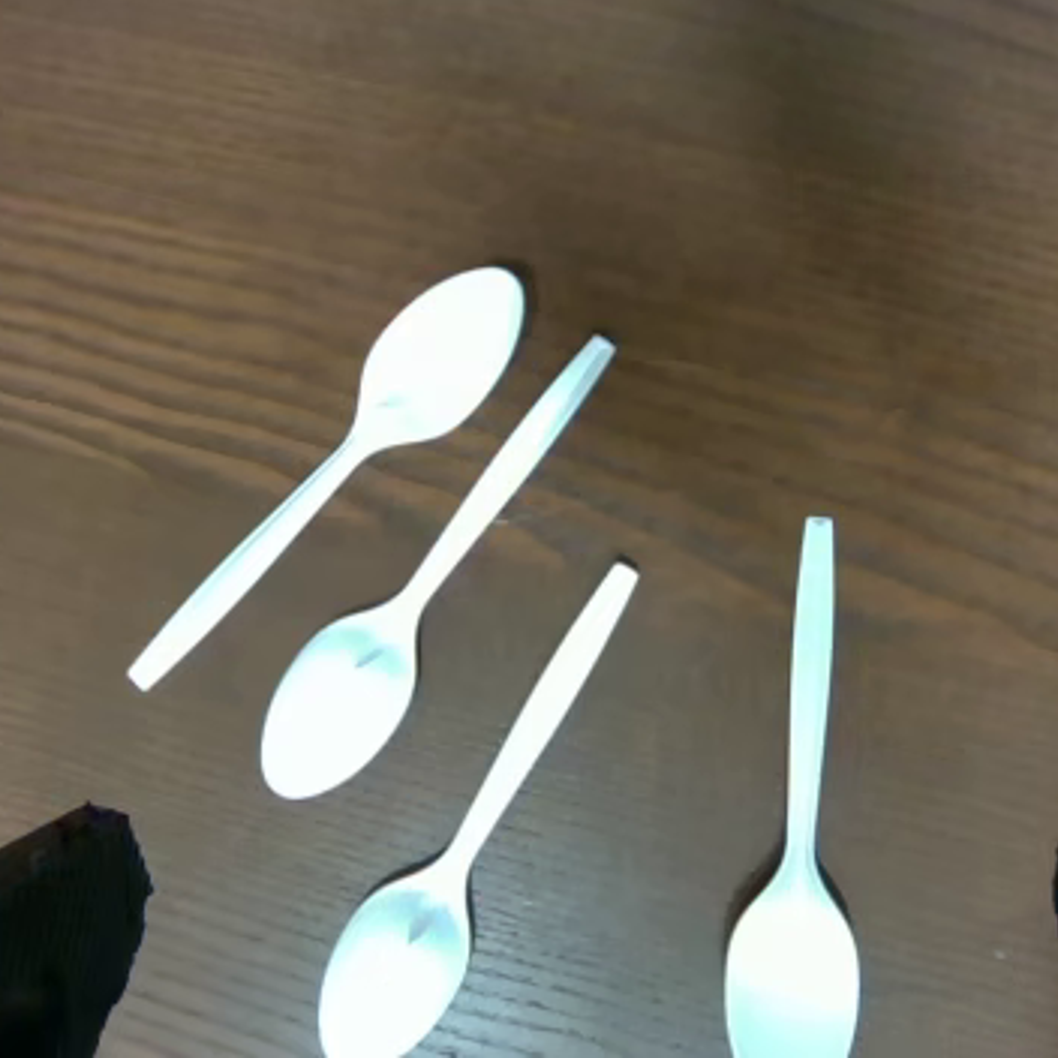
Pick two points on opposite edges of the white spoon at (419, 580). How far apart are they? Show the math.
Physical size ≈ 14.7 cm
Edge pixels: (279, 791), (548, 388)
Size in pixels = √((548 − 279)² + (791 − 388)²) = 485 px
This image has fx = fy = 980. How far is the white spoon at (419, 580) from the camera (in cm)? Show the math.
Depth = focal length × physical size / size in pixels = 980 × 14.7 / 485 = 29.7 cm
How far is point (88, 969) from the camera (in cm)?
8.8
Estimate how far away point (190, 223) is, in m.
0.314
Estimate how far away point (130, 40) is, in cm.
32.3
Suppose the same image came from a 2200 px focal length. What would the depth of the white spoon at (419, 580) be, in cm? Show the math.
Depth = focal length × physical size / size in pixels = 2200 × 14.7 / 485 = 66.7 cm
